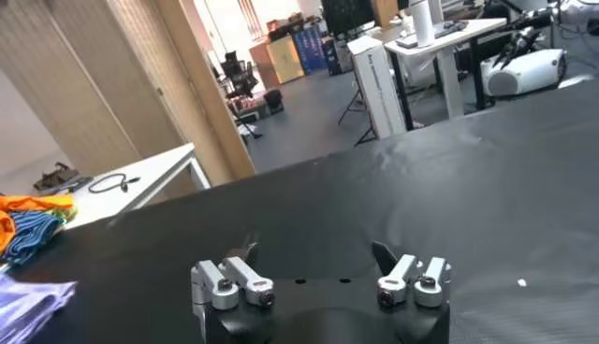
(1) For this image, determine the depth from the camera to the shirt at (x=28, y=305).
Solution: Approximately 46 centimetres
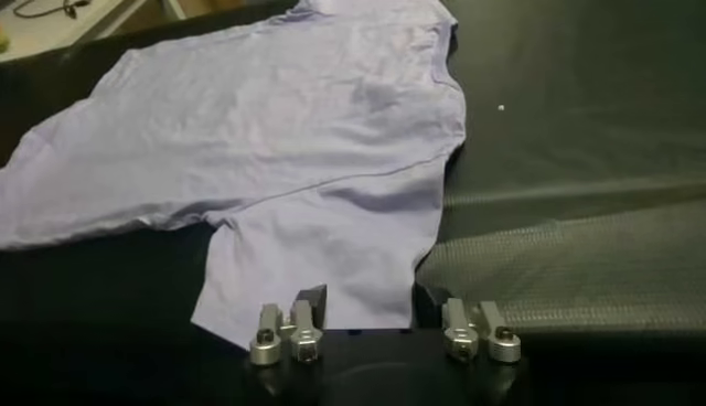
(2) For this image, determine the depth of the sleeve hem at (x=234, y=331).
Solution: Approximately 25 centimetres
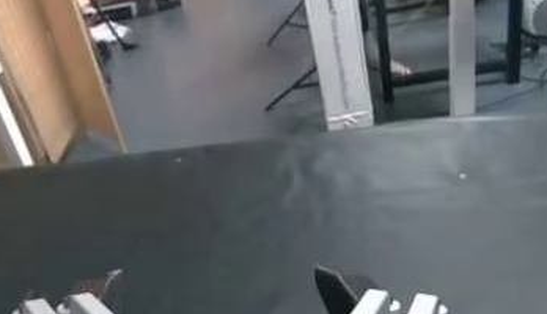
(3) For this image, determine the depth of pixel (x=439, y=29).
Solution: Approximately 306 centimetres
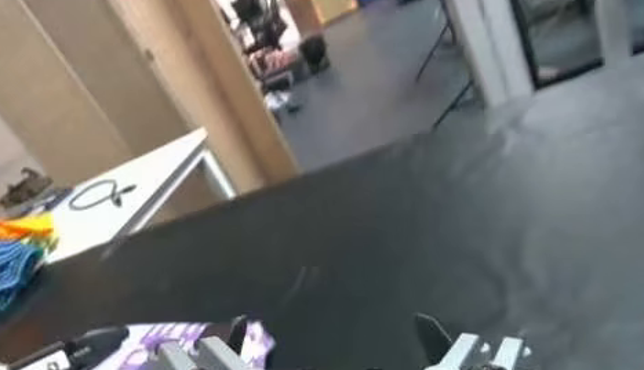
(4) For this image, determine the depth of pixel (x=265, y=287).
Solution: Approximately 47 centimetres
